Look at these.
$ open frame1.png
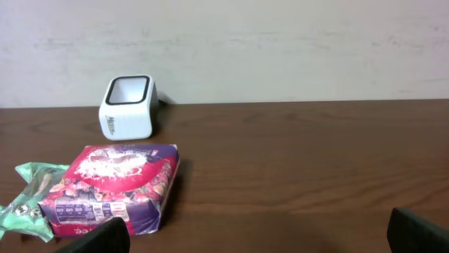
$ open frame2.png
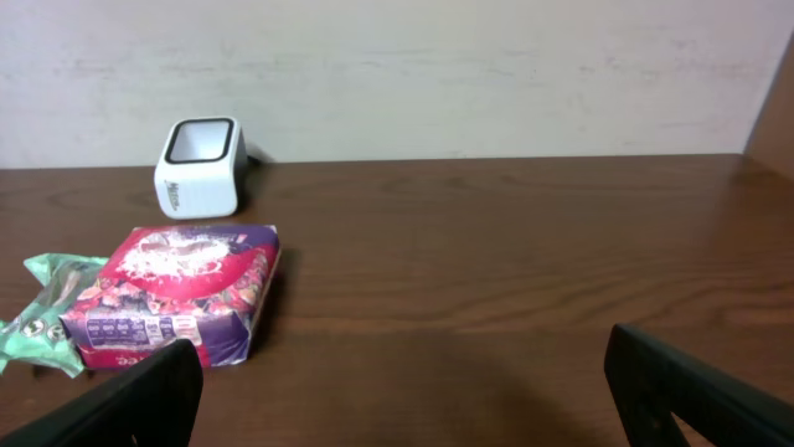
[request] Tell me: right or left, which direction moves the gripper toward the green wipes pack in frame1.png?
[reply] left
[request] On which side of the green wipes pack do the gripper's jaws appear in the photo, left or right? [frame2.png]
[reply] right
